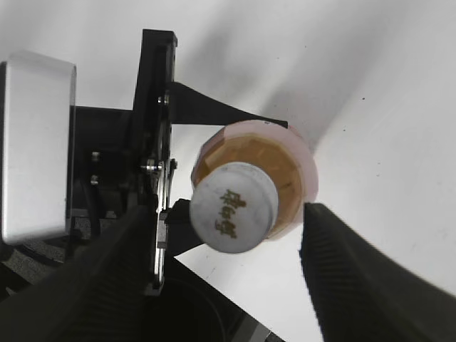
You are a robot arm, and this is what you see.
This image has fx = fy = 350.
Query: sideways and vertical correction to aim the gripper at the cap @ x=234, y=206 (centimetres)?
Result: Right by 0.3 cm / up by 0.7 cm
